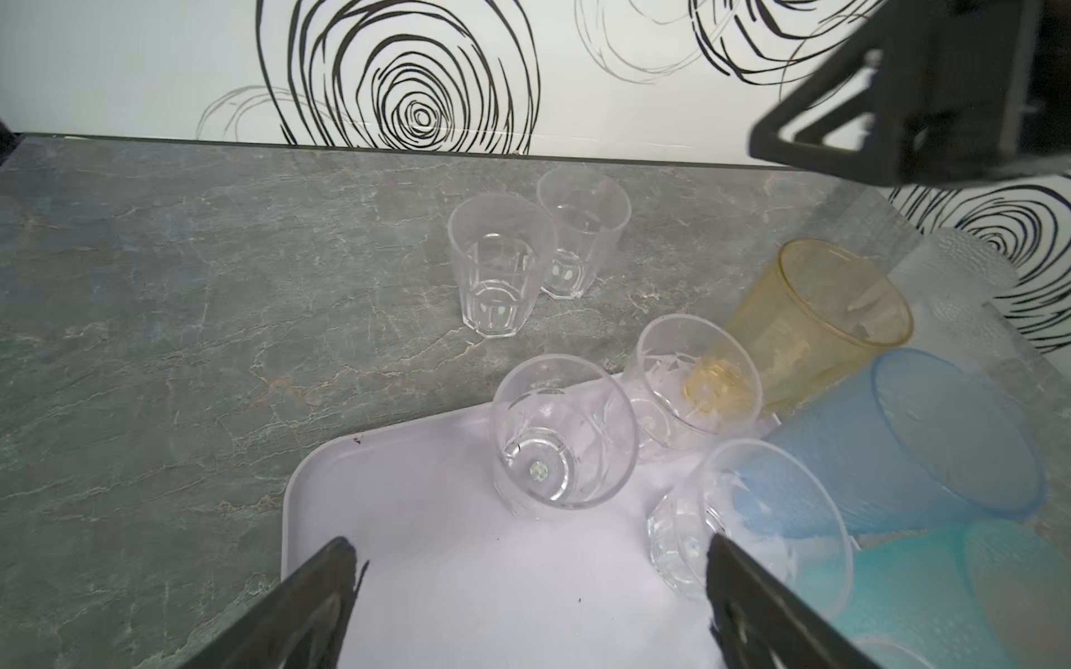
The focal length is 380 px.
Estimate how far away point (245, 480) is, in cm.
24.8
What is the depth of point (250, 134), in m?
0.449
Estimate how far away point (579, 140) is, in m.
0.542
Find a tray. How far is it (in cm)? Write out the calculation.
Position in the image: (488, 588)
Endpoints: (283, 536), (645, 536)
Apparent span = 645 - 283 = 362 px
Physical span ≈ 23.6 cm
Depth = focal length × physical span / apparent span = 380 × 23.6 / 362 = 24.8 cm
